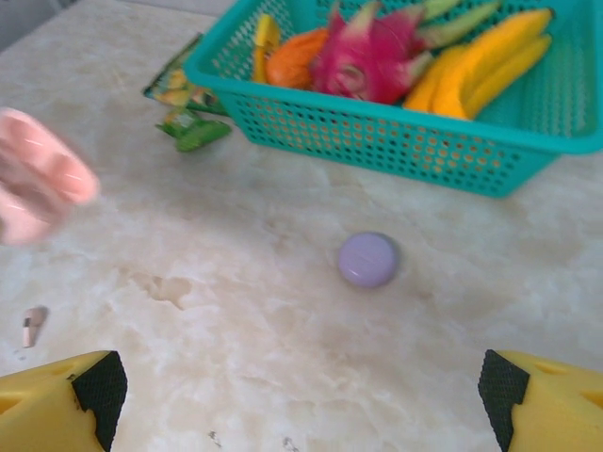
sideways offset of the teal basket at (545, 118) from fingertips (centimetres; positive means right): 22.8
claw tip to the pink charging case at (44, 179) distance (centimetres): 14.1
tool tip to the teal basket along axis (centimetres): 28.4
